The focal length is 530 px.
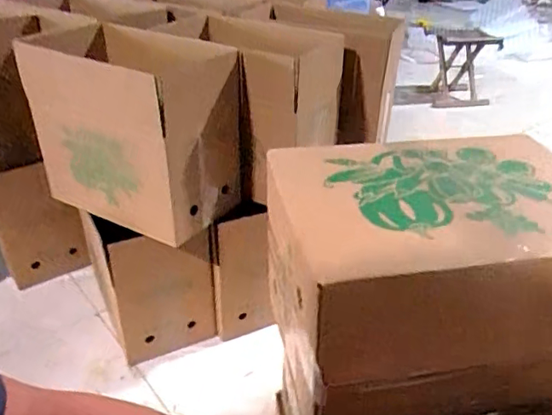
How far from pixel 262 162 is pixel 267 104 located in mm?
98

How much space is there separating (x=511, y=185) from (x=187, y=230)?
51.0 cm

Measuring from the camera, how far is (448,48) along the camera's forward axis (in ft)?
6.882

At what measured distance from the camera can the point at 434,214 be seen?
0.406 m

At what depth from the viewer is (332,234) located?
379mm

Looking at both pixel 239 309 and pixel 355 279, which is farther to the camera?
pixel 239 309

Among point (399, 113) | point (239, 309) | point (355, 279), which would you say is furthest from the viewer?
point (399, 113)

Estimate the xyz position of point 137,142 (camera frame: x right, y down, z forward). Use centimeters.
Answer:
(-19.4, -9.1, 76.2)

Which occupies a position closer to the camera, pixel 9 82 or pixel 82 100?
pixel 82 100

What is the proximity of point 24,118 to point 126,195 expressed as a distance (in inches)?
11.88

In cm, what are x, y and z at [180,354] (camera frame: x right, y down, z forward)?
(-18.1, 28.0, 102.7)

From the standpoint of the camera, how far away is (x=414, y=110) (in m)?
2.092

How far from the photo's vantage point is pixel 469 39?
1970 millimetres

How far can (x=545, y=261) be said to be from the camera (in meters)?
0.374

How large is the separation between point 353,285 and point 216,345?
73.2 cm

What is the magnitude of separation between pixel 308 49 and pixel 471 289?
63.3 centimetres

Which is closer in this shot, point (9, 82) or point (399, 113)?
point (9, 82)

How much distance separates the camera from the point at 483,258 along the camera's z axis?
1.205 feet

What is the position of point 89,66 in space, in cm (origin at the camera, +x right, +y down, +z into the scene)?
(-25.3, -19.2, 73.8)

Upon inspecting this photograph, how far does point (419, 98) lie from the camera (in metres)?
2.059

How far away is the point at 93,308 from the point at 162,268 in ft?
1.052

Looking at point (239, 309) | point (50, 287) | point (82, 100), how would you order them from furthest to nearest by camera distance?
1. point (50, 287)
2. point (239, 309)
3. point (82, 100)

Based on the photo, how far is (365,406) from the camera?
400 millimetres
